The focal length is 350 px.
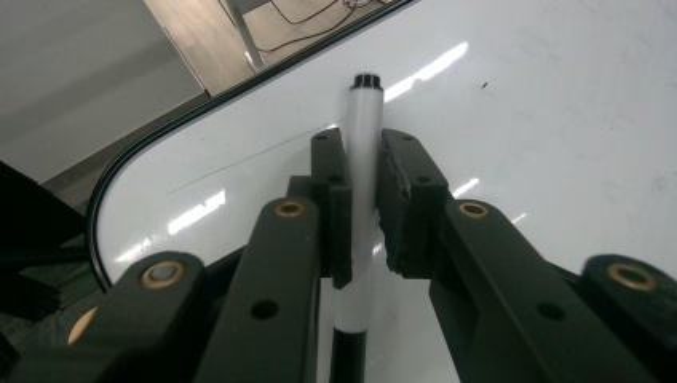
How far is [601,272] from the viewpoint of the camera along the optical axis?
0.063 m

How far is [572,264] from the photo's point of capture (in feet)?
0.413

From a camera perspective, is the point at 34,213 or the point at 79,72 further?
the point at 79,72

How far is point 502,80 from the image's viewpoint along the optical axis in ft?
0.397

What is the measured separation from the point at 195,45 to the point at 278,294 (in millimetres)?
1714

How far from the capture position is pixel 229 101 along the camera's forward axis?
0.344 ft

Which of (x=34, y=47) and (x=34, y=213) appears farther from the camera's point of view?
(x=34, y=47)

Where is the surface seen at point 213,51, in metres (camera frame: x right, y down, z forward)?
(-0.544, -0.608, 1.496)

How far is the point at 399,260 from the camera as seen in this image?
87 millimetres

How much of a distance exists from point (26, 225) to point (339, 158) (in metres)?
1.297

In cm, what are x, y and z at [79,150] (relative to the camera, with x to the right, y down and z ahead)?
(-104.9, -16.6, 138.8)

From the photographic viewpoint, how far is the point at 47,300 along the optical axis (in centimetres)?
109.8

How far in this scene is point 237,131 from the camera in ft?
0.347

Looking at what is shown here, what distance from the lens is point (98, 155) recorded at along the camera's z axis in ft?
4.774

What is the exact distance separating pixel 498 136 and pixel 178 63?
1.494m

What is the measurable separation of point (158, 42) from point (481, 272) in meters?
1.512

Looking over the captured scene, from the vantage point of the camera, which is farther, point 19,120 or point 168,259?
point 19,120

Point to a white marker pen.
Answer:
[360, 160]
